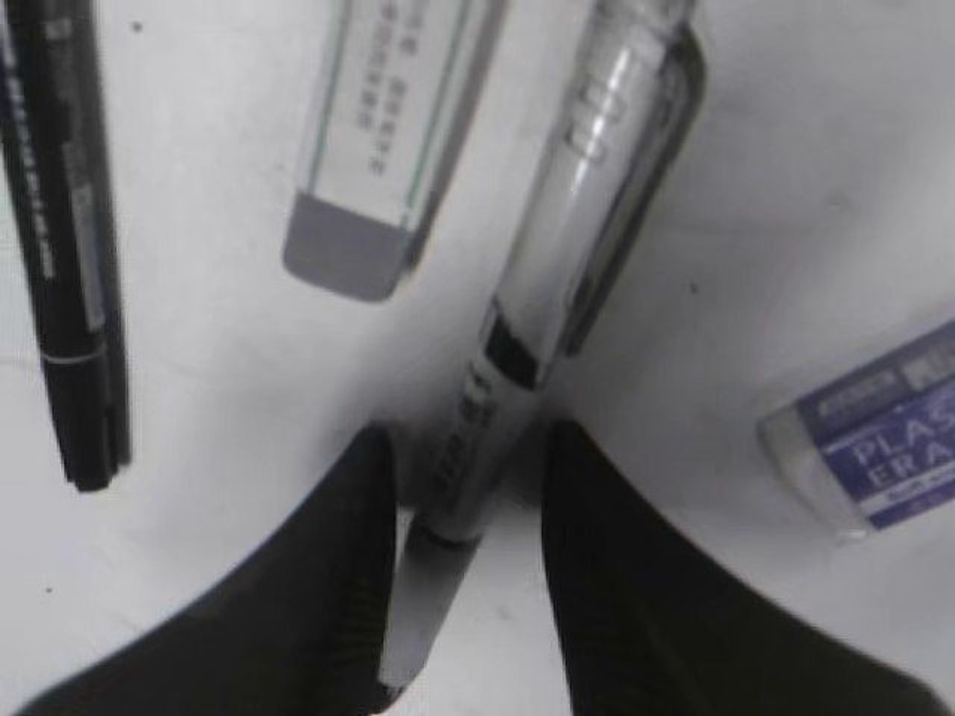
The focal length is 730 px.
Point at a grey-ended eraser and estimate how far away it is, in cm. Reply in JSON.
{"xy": [382, 133], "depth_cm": 8.4}
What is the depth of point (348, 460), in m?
0.10
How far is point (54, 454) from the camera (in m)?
0.13
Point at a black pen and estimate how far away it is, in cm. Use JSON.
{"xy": [67, 252], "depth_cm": 10.1}
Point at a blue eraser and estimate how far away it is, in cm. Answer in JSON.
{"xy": [881, 434], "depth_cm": 10.1}
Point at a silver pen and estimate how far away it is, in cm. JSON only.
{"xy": [582, 237], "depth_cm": 9.0}
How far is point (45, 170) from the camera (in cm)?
9.5
